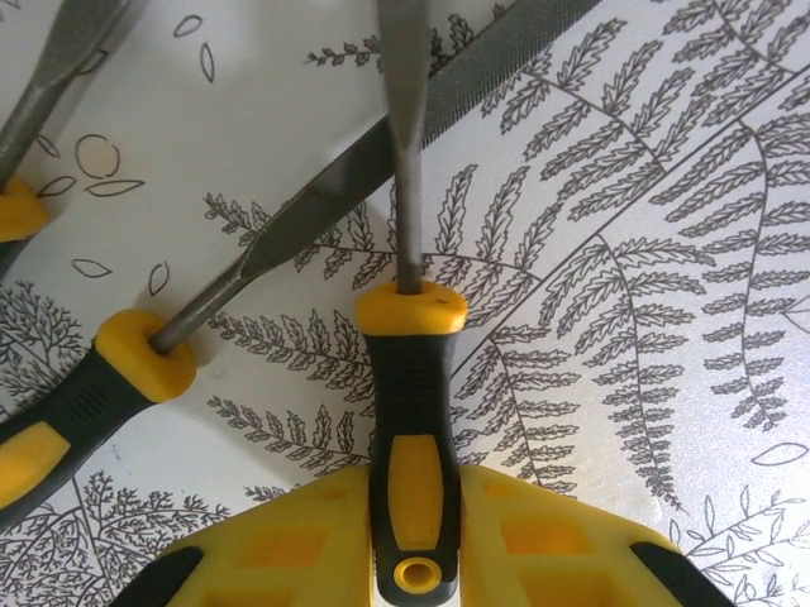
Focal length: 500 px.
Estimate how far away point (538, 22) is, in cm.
6.9
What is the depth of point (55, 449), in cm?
8.3
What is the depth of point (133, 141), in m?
0.078
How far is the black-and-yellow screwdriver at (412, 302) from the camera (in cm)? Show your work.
Real size ≈ 1.7 cm
Edges: (357, 302), (465, 302)
Apparent size = 465 - 357 = 108 px
Depth = focal length × real size / apparent size = 500 × 1.7 / 108 = 7.9 cm
